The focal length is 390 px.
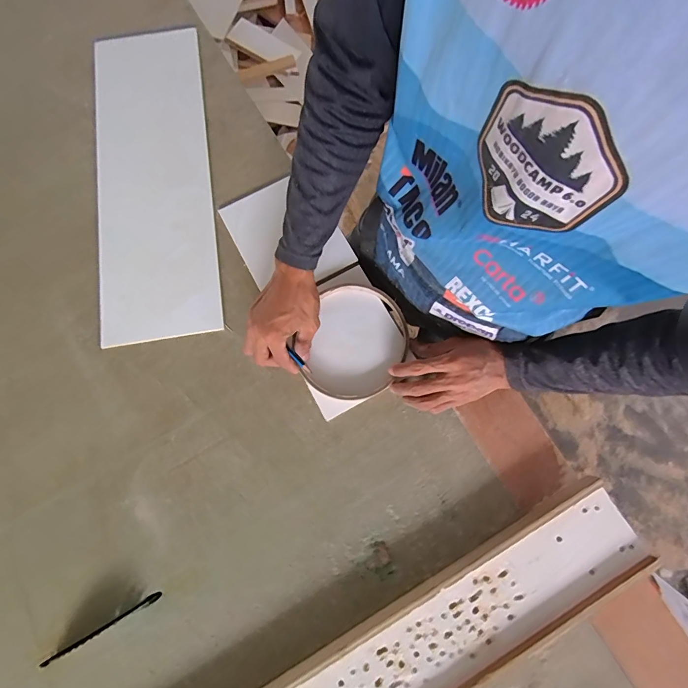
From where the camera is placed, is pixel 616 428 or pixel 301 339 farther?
pixel 616 428

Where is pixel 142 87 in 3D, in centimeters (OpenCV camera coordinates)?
(-33.0, -42.1, 63.8)

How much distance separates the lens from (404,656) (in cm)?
44.8

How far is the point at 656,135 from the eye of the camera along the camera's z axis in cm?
21.1

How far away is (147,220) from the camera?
599 millimetres

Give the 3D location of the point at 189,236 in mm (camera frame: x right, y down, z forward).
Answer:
(-240, -168, 607)

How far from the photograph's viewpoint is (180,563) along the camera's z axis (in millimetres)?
494

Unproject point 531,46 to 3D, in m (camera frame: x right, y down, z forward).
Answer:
(0.108, -0.172, 0.224)

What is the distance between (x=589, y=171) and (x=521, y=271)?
14.4 centimetres

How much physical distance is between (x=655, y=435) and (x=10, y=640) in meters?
1.599

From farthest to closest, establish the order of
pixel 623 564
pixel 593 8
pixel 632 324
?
pixel 623 564, pixel 632 324, pixel 593 8

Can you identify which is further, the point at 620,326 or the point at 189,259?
the point at 189,259

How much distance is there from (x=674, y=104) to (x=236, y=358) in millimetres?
505

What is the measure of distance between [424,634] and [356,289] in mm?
439

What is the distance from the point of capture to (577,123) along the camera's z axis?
0.758 feet

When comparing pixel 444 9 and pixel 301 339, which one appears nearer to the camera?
pixel 444 9

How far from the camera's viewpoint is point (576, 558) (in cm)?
46.8

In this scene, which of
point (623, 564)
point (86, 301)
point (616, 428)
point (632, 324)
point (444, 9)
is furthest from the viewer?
point (616, 428)

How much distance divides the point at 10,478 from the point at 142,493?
18.1 cm

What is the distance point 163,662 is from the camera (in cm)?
46.5

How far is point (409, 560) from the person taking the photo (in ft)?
1.601

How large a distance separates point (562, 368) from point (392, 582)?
0.330 m

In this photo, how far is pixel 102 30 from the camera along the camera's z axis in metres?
0.703
